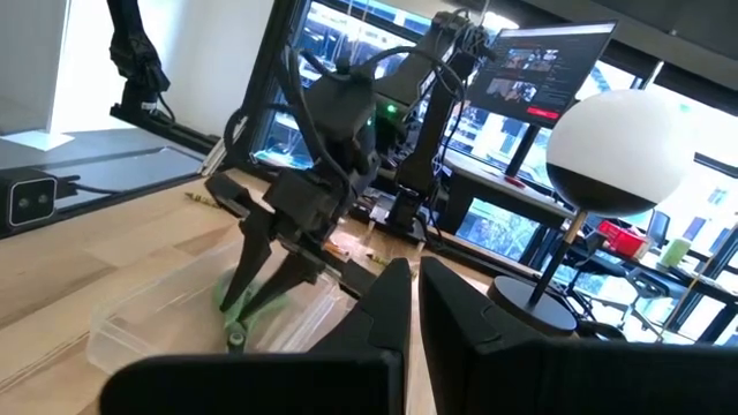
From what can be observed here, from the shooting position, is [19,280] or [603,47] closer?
[19,280]

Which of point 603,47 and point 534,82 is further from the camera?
point 534,82

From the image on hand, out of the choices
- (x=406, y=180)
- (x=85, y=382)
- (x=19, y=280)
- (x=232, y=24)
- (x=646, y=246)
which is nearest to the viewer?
(x=85, y=382)

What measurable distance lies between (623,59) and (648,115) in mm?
3412

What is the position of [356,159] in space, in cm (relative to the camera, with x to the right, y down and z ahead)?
(-1.8, -4.4, 33.8)

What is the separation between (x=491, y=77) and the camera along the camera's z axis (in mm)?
1522

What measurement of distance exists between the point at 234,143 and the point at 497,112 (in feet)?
3.39

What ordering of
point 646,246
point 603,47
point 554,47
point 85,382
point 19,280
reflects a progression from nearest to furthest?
point 85,382 < point 19,280 < point 603,47 < point 554,47 < point 646,246

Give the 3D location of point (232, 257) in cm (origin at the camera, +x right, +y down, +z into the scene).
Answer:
(-17.6, 6.0, 45.5)

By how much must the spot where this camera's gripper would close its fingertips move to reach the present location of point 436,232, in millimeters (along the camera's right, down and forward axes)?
(124, 35, 743)

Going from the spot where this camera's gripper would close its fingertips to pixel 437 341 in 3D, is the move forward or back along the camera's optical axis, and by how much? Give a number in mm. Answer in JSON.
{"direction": "back", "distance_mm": 31}

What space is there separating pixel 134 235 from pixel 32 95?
293.2 cm

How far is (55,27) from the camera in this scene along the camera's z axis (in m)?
2.31

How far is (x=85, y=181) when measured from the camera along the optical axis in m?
0.44

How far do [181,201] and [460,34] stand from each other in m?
0.45

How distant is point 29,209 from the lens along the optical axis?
0.34 meters

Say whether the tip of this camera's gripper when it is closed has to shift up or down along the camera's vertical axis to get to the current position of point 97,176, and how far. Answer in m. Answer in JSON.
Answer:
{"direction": "up", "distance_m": 0.059}

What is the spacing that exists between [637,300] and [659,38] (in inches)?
87.80

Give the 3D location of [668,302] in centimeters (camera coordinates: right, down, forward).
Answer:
(242.2, 78.3, 308.3)

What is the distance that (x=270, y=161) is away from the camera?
805 mm

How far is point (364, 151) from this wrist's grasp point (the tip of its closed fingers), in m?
0.24

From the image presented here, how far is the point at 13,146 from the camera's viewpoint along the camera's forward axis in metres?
2.16

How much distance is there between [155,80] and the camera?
74.5 cm

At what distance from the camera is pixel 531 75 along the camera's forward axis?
130.8cm

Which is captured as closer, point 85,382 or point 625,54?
point 85,382

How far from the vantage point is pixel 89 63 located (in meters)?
2.55

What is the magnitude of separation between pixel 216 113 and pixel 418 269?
3.10 meters
